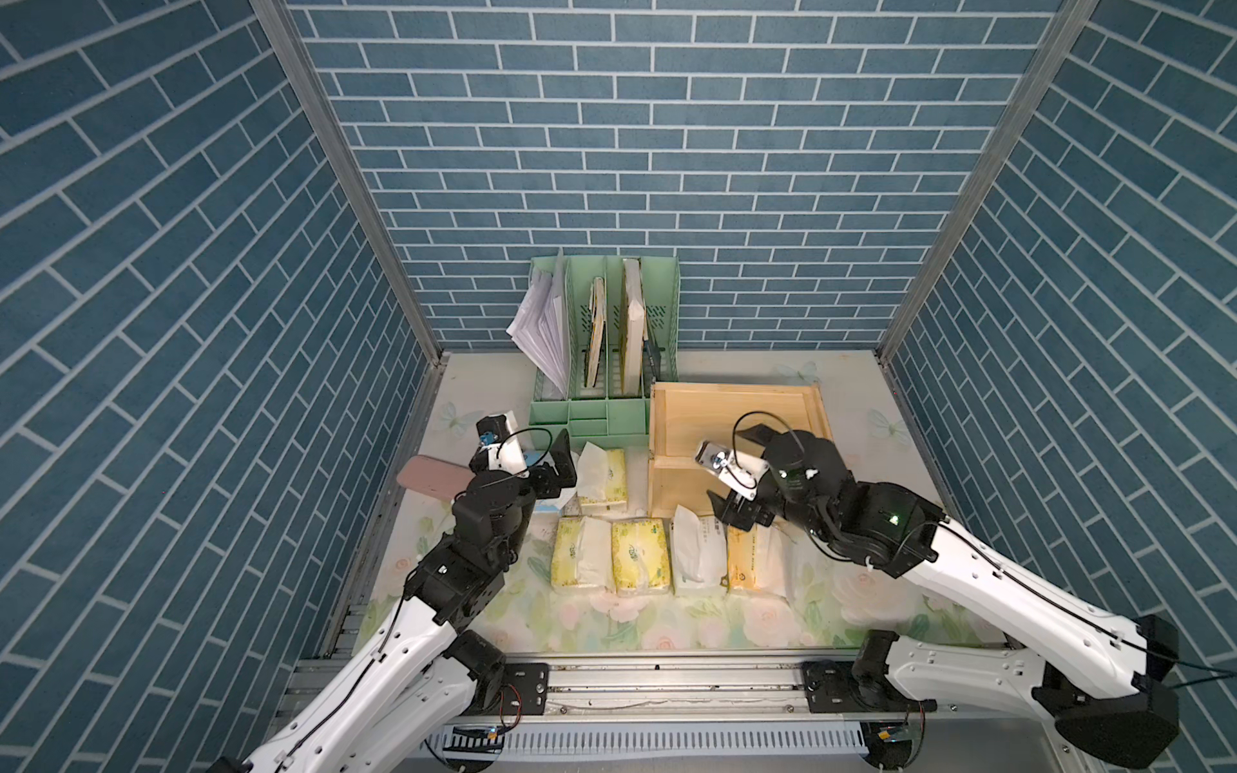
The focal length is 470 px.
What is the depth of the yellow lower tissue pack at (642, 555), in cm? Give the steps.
True size ≈ 10.3 cm
Edges: (613, 555), (671, 555)
Apparent size = 671 - 613 = 58 px
Depth = focal length * true size / apparent size = 470 * 10.3 / 58 = 83.5 cm
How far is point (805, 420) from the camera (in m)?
0.840
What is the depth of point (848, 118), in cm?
83.9
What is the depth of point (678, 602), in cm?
84.1
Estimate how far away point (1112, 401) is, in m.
0.670
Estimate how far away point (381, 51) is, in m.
0.760
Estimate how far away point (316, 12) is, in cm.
72.3
